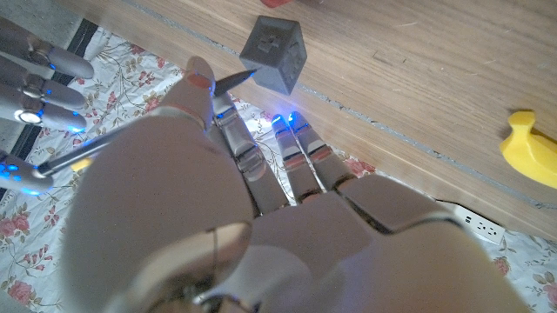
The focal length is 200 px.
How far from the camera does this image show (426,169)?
1.329ft

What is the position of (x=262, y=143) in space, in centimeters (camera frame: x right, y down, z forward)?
(-3.6, -5.0, 59.6)

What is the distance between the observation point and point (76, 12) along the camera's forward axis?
0.618 meters

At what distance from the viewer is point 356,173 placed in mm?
577

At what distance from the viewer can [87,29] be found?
648 millimetres

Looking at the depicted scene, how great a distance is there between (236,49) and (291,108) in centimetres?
17.9

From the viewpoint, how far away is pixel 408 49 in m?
0.175

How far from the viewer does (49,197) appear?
0.616 metres

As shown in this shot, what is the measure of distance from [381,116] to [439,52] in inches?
5.52

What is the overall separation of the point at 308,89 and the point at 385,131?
15.0 centimetres

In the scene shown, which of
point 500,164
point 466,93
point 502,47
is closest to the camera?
point 502,47

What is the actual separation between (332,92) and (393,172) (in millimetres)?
345

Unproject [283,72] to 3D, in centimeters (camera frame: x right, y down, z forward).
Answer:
(1.0, -9.1, 21.9)

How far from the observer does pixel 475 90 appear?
18.2 cm

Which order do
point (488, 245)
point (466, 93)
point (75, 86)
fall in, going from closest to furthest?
point (466, 93) < point (488, 245) < point (75, 86)

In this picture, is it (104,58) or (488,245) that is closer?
(488,245)

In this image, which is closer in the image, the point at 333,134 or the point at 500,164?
the point at 500,164

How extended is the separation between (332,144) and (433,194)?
29.8 centimetres

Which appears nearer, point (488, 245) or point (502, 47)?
point (502, 47)

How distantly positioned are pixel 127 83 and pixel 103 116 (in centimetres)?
12.4

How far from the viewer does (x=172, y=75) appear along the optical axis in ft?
2.024

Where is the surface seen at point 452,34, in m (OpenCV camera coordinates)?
(0.135, -0.088, 0.147)

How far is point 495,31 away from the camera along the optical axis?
0.132m
